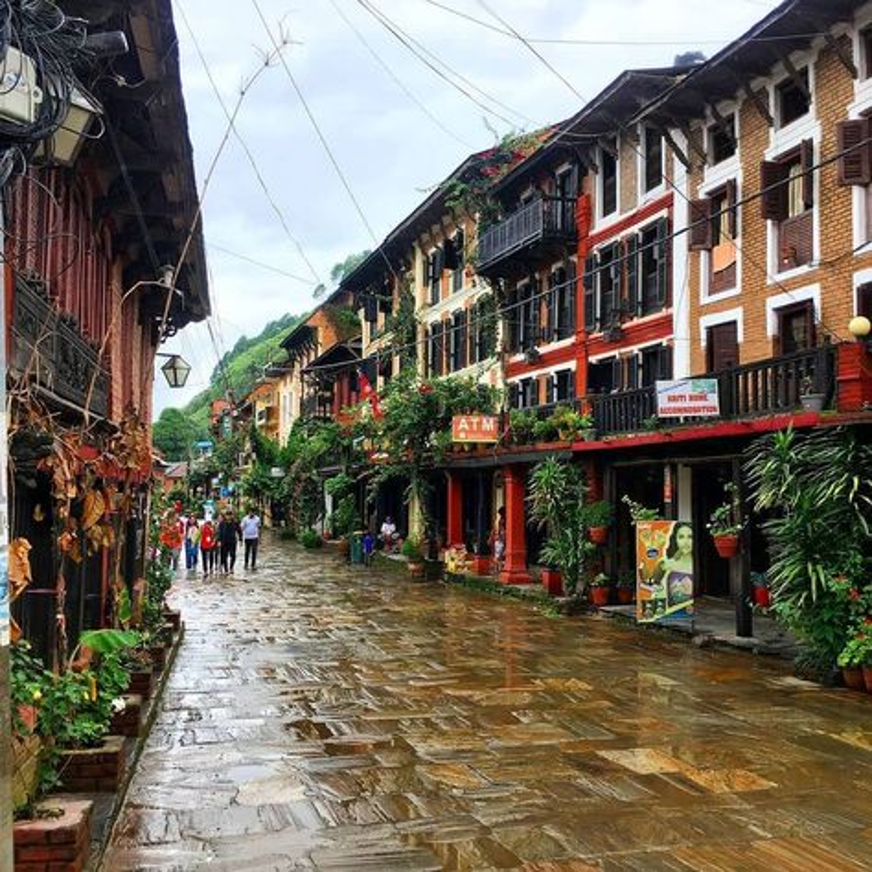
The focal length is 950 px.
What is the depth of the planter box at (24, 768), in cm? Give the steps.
Endpoints: (26, 736), (25, 805)
True size ≈ 33.8 cm
Apparent size = sqrt((26 - 25)^2 + (805 - 736)^2) = 69 px
Depth = focal length * true size / apparent size = 950 * 33.8 / 69 = 465.4 cm
